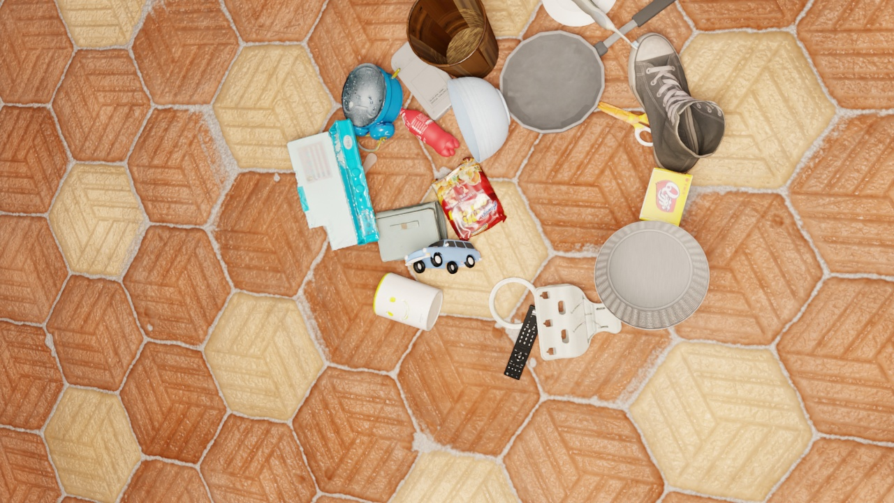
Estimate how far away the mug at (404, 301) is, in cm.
117.5
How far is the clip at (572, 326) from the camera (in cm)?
110.6
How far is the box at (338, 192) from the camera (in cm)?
120.7
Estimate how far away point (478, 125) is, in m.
1.067
